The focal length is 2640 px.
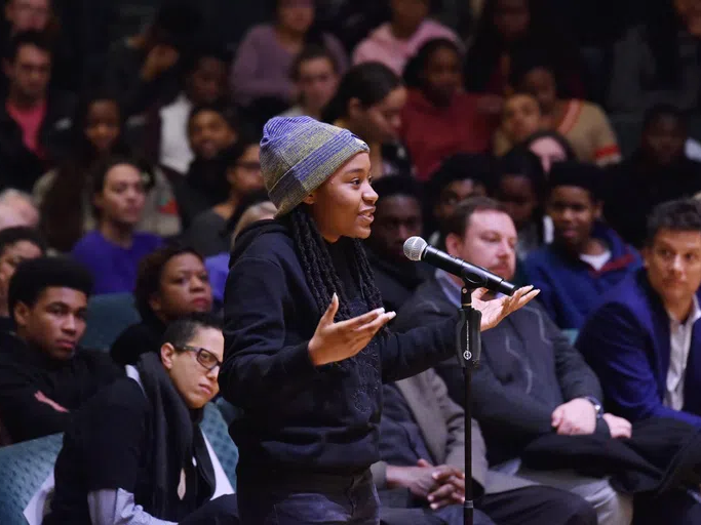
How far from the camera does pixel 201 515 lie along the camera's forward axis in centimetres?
682

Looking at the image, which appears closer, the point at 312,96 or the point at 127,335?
the point at 127,335

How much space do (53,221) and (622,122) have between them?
143 inches

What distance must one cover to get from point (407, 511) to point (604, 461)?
0.80 m

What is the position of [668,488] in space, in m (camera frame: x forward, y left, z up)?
(8.04, -0.97, -0.69)

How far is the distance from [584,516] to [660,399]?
3.39 feet

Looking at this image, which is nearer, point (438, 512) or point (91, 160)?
point (438, 512)

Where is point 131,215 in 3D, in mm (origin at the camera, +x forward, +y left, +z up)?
(11592, 961, 205)

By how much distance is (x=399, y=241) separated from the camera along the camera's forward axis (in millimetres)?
9680

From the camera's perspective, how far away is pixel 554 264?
34.4 ft

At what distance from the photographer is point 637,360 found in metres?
8.49

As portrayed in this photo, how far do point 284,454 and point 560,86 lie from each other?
358 inches

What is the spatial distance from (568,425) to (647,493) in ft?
1.33

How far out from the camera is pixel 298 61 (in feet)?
44.0

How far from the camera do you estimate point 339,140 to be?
17.7 feet

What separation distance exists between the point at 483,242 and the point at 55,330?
1.42m

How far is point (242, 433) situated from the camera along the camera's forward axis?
532 centimetres

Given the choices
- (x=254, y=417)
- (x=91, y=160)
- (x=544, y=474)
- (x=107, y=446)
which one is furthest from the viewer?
(x=91, y=160)

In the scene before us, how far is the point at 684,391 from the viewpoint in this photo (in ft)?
28.6

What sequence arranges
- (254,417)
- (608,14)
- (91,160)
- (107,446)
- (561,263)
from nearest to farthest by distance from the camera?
(254,417) → (107,446) → (561,263) → (91,160) → (608,14)

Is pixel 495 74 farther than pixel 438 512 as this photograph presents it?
Yes

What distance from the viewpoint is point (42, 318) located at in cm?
858

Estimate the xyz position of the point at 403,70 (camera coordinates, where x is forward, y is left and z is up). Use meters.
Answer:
(13.91, -0.28, 1.01)
